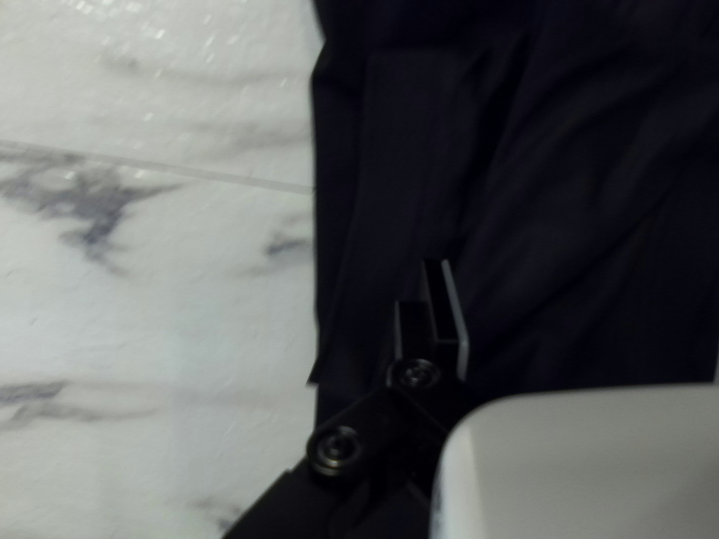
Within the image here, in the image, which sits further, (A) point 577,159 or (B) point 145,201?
(B) point 145,201

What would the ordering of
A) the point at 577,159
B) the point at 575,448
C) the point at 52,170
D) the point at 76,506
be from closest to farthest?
the point at 575,448 < the point at 577,159 < the point at 52,170 < the point at 76,506

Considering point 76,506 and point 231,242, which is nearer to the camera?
point 231,242

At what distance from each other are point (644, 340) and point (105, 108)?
260mm

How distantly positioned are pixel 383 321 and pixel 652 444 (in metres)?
0.17

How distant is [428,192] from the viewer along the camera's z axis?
21.7 centimetres

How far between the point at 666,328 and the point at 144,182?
0.804ft

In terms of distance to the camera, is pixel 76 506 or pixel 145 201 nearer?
pixel 145 201

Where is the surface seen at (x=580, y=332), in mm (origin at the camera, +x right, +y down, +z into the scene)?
(100, 28, 235)

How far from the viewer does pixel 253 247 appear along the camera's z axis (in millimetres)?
244

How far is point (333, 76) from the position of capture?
0.675 feet

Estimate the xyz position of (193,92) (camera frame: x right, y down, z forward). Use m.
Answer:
(-0.069, -0.073, 0.220)

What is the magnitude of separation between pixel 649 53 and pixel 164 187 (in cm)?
20.6

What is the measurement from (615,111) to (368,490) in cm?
18.1

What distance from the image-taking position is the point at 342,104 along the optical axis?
8.29 inches

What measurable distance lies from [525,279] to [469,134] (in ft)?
0.21

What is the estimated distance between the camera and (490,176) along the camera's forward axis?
21.8 cm

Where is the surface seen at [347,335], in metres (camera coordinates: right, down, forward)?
(-0.006, 0.031, 0.243)

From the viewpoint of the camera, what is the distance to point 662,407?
0.249 ft

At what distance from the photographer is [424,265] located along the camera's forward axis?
0.454 feet

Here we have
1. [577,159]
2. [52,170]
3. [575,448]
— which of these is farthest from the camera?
[52,170]

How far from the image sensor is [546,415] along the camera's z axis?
0.07 m

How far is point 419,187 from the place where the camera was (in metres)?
0.22
